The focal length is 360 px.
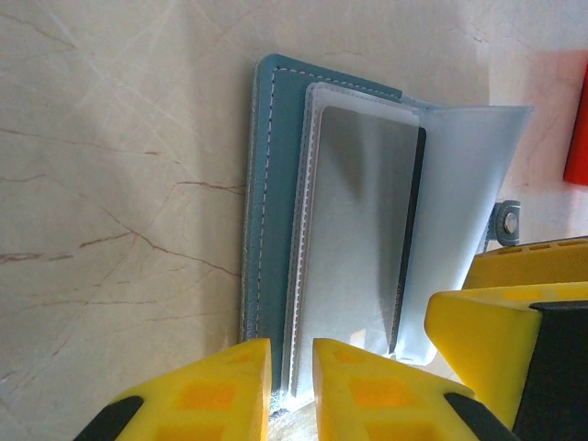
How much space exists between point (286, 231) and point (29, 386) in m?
0.063

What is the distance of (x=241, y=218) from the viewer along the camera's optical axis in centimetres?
9.4

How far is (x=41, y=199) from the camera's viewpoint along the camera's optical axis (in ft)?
0.212

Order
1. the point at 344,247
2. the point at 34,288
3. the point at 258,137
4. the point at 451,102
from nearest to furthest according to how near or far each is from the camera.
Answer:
the point at 34,288
the point at 258,137
the point at 344,247
the point at 451,102

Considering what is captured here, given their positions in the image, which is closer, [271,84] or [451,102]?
[271,84]

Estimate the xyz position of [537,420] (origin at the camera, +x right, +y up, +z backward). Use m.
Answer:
(0.062, -0.050, -0.090)

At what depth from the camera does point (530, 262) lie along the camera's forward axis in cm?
15.0

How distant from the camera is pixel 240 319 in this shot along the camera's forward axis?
0.098 metres

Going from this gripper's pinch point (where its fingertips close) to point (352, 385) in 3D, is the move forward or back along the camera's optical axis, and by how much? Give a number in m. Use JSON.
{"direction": "back", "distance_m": 0.025}

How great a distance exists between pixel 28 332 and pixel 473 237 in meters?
0.135

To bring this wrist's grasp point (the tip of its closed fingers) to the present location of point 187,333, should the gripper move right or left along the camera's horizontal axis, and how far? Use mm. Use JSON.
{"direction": "left", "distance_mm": 26}

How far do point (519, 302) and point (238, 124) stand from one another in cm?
8.9

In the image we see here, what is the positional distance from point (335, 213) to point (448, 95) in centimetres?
9.4

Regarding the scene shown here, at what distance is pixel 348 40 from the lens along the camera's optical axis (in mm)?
110

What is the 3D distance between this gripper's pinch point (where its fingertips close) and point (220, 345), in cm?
2.0

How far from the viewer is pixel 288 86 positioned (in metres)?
0.088

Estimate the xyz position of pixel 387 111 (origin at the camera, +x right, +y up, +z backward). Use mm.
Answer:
(30, 34, -110)

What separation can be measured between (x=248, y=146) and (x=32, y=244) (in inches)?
2.01

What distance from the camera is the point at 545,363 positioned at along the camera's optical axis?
0.088 meters

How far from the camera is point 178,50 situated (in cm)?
7.7

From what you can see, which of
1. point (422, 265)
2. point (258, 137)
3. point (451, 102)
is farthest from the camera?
point (451, 102)

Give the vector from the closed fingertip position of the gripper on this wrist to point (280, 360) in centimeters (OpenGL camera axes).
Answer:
(-0.3, -0.4, -1.0)

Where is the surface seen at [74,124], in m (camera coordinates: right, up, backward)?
(-0.040, 0.018, -0.066)

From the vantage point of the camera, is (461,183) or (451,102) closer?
(461,183)

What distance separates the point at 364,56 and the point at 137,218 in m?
0.087

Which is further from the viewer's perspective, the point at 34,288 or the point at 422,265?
the point at 422,265

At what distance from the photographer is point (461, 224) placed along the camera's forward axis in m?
0.130
